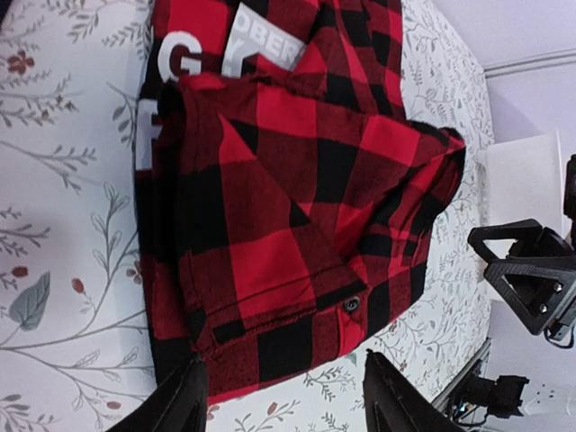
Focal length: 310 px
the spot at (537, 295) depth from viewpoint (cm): 18
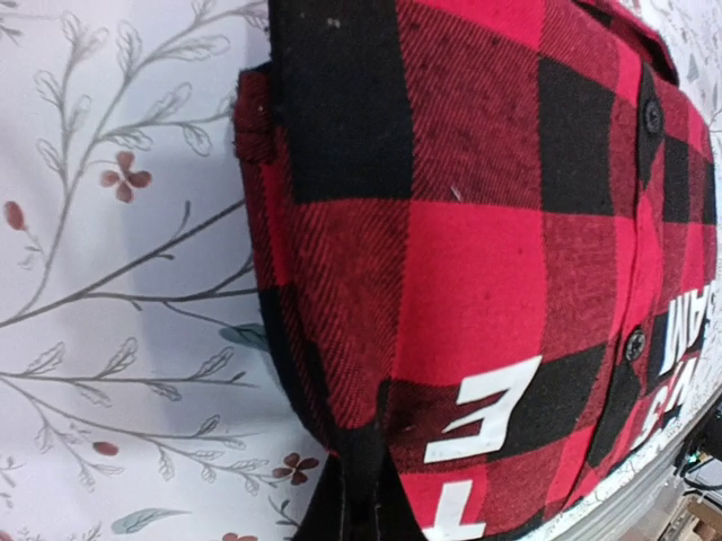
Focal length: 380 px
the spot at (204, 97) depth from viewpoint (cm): 8
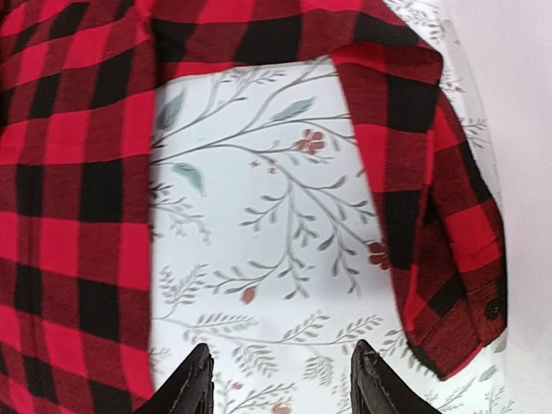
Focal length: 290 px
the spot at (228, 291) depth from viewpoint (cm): 16
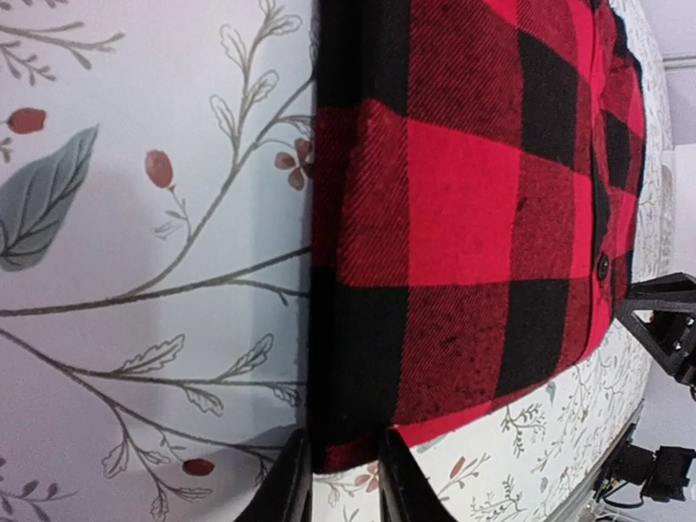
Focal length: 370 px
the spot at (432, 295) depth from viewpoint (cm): 9
